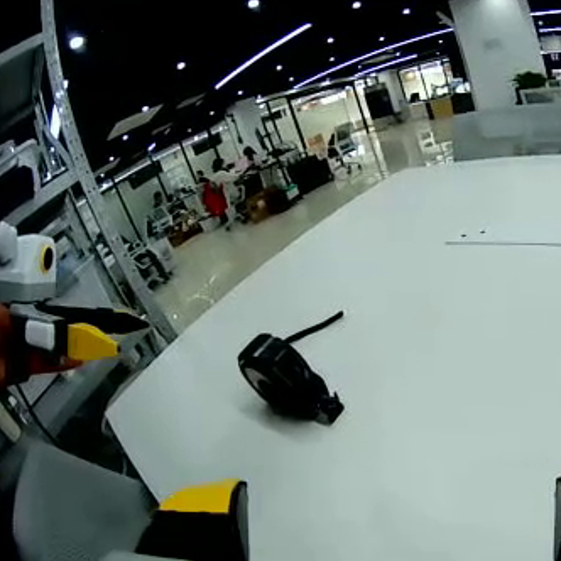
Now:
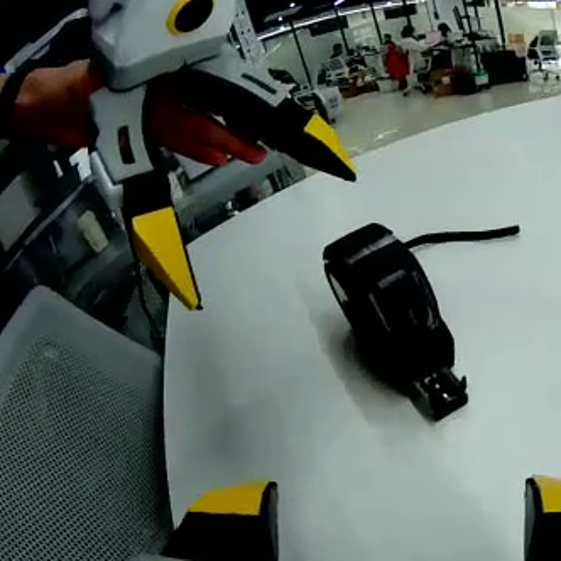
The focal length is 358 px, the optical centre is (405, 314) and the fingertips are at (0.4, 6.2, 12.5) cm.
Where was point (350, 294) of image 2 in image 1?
[264, 372]
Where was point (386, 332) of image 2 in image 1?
[289, 386]
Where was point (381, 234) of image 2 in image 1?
[266, 337]
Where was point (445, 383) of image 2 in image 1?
[327, 401]
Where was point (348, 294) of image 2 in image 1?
[263, 373]
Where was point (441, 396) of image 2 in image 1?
[328, 407]
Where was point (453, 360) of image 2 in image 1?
[328, 391]
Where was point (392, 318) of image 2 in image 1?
[289, 377]
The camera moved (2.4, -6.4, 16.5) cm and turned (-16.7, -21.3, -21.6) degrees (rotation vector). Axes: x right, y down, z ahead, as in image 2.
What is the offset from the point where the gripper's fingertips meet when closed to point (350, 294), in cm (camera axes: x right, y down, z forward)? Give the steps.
Match in image 1: (264, 372)
Lens distortion: too large to triangulate
Depth: about 19.5 cm
Right of the camera = (x - centre x) * depth / focal length = (350 - 405) * 19.5 / 358 = -3.0 cm
Down from the camera = (y - centre y) * depth / focal length = (294 - 314) * 19.5 / 358 = -1.1 cm
Offset = (right, down, depth) - fingertips = (-3.0, -1.1, 19.5) - (0.4, 6.2, 12.5) = (-3.4, -7.3, 7.0) cm
Would closing now pinch that exact spot? no
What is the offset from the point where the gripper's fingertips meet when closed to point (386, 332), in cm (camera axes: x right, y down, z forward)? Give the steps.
Match in image 1: (289, 386)
Lens distortion: small
With the camera's turn undone = (289, 386) rotated by (16.7, 21.3, 21.6) degrees = (426, 260)
Parallax in y = 260 - 332 = -72 px
Pixels from centre = 260 - 314 = -54 px
Depth = (focal length * move down - pixels from centre * move ahead) / parallax = (358 * (-6.4) - (-54) * 16.5) / (-72) = (-2291.2 - (-891)) / (-72) = -1400.2 / (-72) = 19.4 cm
Right of the camera = (x - centre x) * depth / focal length = (386 - 405) * 19.4 / 358 = -1.0 cm
Down from the camera = (y - centre y) * depth / focal length = (332 - 314) * 19.4 / 358 = 1.0 cm
Offset = (right, down, depth) - fingertips = (-1.0, 1.0, 19.4) - (0.4, 6.2, 12.5) = (-1.4, -5.2, 6.9) cm
Would closing now pinch that exact spot? no
